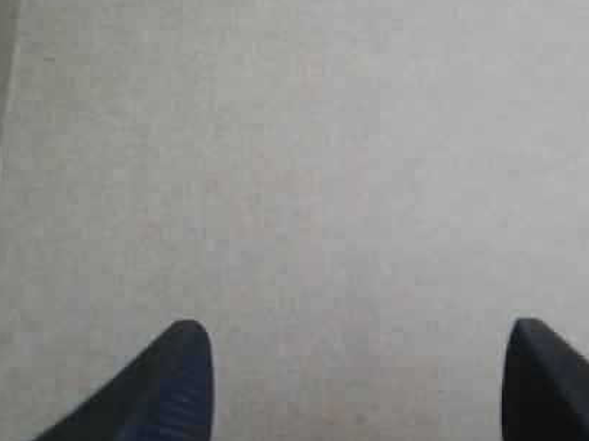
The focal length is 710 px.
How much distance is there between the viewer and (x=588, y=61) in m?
0.220

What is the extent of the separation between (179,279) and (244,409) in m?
0.045

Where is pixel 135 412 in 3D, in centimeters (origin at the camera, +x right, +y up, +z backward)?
(-1.9, -2.3, -9.1)

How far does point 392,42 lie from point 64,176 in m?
0.118

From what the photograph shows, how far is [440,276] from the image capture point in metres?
0.212

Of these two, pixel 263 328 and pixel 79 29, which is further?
pixel 79 29

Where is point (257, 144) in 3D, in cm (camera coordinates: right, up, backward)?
(-1.2, 2.5, -23.5)

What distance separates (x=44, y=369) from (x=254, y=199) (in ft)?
0.270

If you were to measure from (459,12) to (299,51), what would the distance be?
5.5cm

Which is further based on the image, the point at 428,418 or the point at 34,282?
the point at 34,282

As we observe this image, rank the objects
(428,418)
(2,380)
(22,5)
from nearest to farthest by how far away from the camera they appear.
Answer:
(428,418)
(2,380)
(22,5)

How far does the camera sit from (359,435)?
0.206 meters

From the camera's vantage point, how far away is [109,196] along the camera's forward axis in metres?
0.241

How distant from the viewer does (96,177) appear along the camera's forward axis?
0.799 feet

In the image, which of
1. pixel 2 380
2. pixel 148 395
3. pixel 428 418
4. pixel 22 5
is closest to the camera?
pixel 148 395

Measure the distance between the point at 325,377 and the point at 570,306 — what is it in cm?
7.3

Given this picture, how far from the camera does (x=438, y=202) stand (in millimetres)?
218

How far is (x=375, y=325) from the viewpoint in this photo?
21.2cm

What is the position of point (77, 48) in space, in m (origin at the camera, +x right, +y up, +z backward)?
(-0.077, 0.061, -0.258)

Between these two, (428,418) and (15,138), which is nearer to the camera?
(428,418)

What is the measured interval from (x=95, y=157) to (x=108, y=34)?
1.82 inches

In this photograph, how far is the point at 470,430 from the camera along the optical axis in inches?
7.87

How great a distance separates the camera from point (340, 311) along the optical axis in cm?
21.6
